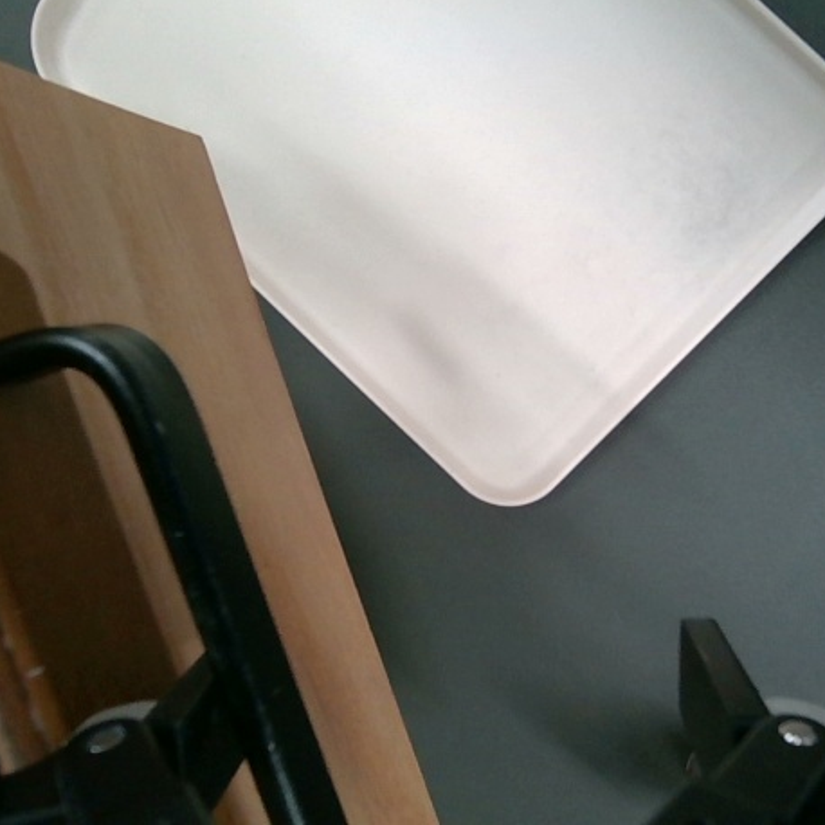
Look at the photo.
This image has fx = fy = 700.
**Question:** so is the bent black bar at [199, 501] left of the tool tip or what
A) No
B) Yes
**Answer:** B)

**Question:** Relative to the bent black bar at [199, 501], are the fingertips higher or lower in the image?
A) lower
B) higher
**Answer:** A)

